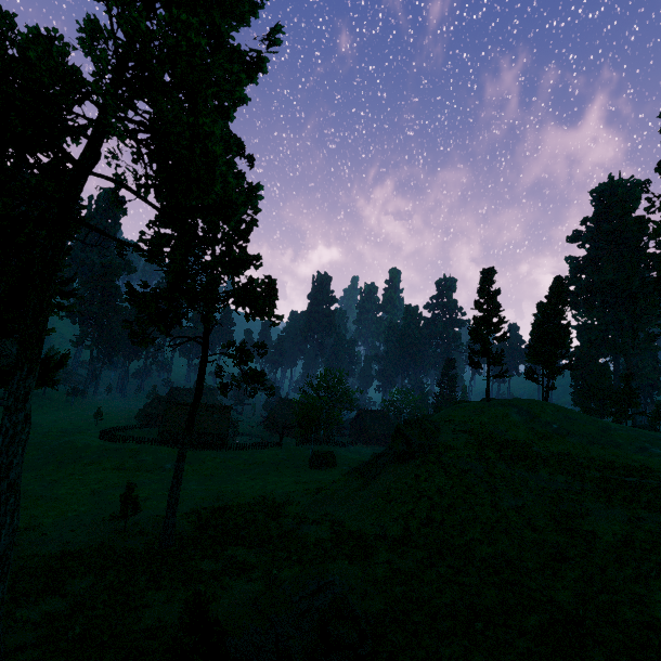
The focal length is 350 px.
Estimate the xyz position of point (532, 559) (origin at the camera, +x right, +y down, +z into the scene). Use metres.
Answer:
(9.84, 11.13, 16.96)

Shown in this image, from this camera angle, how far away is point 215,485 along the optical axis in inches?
1628

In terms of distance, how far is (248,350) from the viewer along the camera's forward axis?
27.3 m

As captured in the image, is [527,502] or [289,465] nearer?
[527,502]

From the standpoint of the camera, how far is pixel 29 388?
1406 cm

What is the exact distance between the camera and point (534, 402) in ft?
134

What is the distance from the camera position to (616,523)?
18716 millimetres

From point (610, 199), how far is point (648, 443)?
69104 mm

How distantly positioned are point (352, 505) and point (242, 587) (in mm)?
11548

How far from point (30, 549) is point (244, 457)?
3293cm

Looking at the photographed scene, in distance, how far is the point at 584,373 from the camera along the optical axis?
7820 cm

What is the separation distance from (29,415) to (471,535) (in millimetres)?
22045

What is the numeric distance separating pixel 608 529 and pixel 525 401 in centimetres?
2401

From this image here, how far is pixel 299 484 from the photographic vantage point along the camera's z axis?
38.3 metres

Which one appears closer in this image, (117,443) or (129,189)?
(129,189)

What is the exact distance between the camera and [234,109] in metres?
16.3

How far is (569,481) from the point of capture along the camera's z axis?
2294 cm

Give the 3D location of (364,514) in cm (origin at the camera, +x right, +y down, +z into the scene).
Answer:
(243, 1301, 2477)

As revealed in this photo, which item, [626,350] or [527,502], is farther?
[626,350]

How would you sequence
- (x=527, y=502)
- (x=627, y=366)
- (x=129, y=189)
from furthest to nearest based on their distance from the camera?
(x=627, y=366), (x=527, y=502), (x=129, y=189)

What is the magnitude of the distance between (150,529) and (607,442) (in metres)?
41.5

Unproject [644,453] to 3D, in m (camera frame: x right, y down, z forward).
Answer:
(27.84, 10.88, 30.74)

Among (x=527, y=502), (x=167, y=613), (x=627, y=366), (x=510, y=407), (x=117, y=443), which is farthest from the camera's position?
(x=627, y=366)
